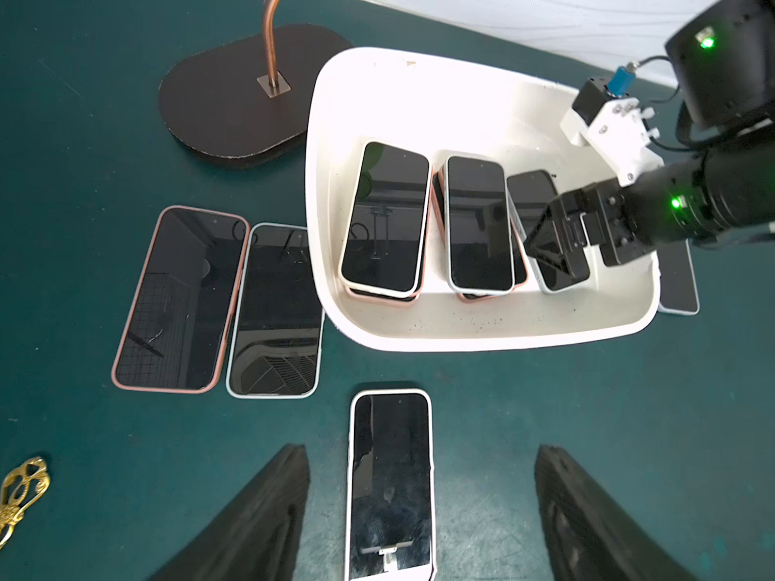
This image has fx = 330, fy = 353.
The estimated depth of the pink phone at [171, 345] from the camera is 27 cm.
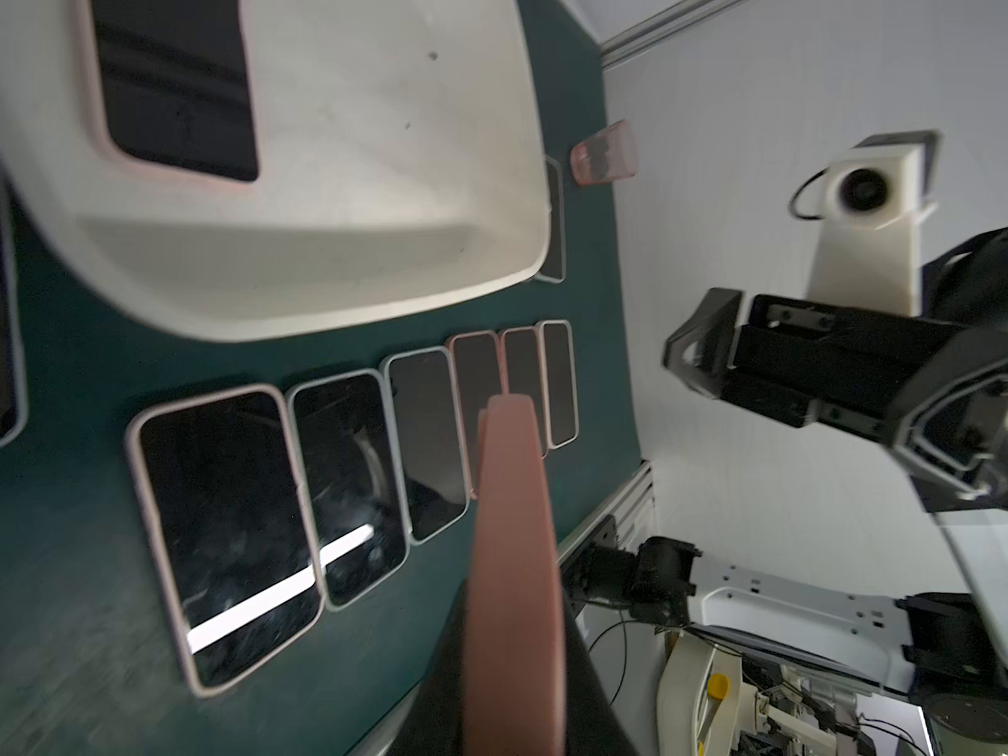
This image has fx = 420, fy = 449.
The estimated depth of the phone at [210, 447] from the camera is 24 cm.
